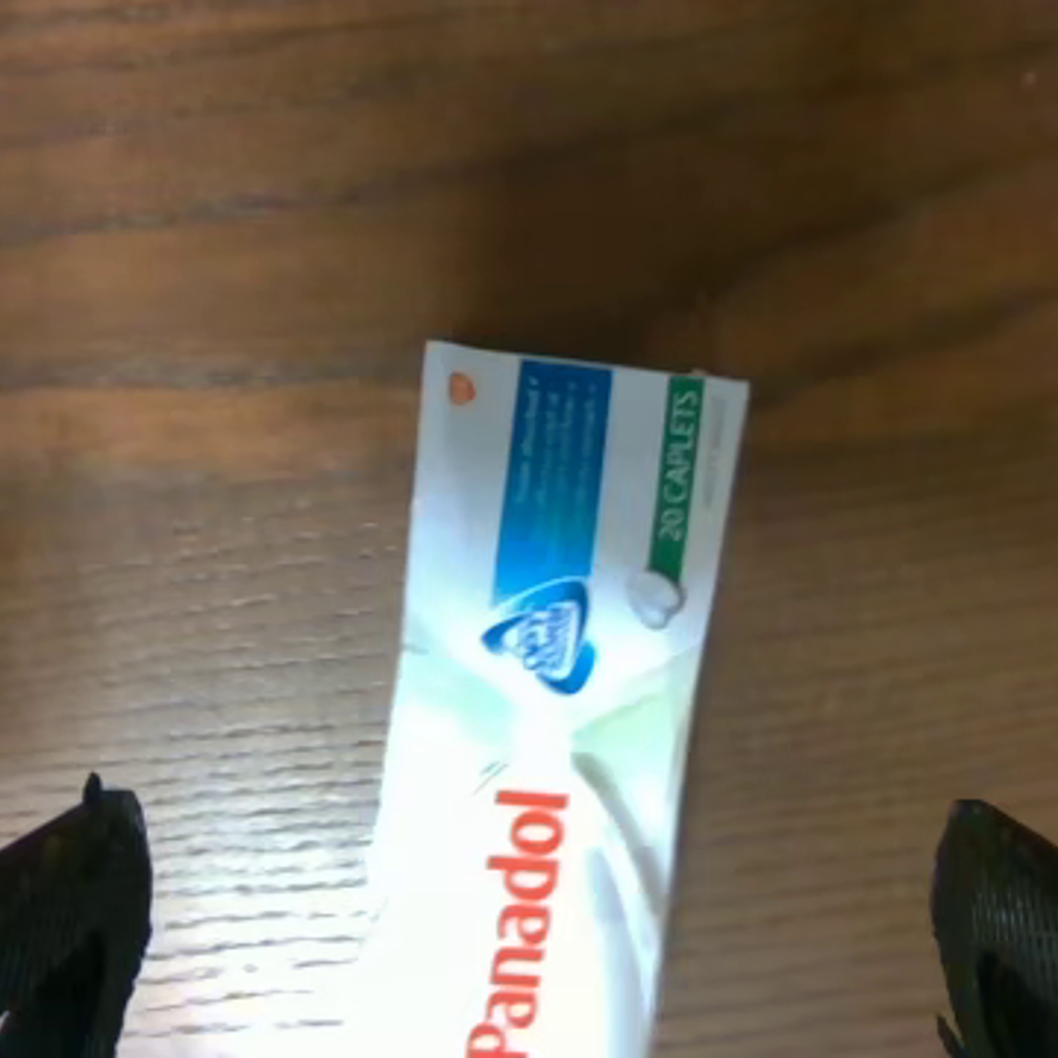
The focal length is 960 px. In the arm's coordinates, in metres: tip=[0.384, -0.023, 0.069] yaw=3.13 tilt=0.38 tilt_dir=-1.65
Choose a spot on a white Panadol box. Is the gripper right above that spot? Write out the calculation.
White Panadol box: at (577, 454)
Where the gripper would land: (529, 734)
Gap right in the picture ≈ 0.006 m
Gap up in the picture ≈ 0.044 m
Picture right, in the arm's axes = (cos(yaw), sin(yaw)) = (cos(3.13), sin(3.13)) = (-1.000, 0.012)
Picture up, in the arm's axes = (-sin(yaw), cos(yaw)) = (-0.012, -1.000)
Move = gap right * picture right + gap up * picture up = 0.006 * (-1.000, 0.012) + 0.044 * (-0.012, -1.000) = (-0.007, -0.044) m
New position = tip + move = (0.384, -0.023) + (-0.007, -0.044) = (0.377, -0.067) m
Distance to move = sqrt((-0.007)^2 + (-0.044)^2) = 0.045 m
Lined up (within 0.02 m)? 0.045 >= 0.02, so no
